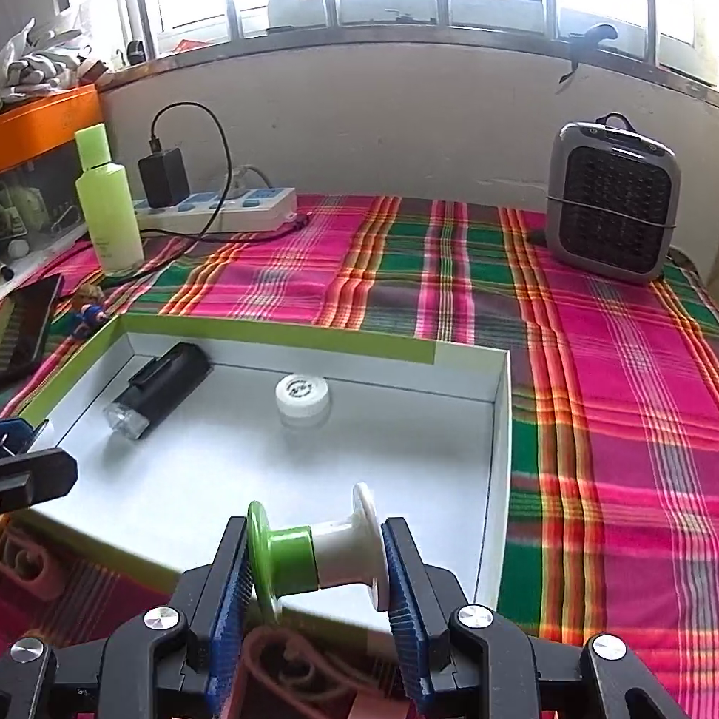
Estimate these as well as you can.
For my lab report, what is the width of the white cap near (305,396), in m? 0.027 meters.
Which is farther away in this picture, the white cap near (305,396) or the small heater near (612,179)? The small heater.
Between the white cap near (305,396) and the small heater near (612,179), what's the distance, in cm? 30.5 centimeters.
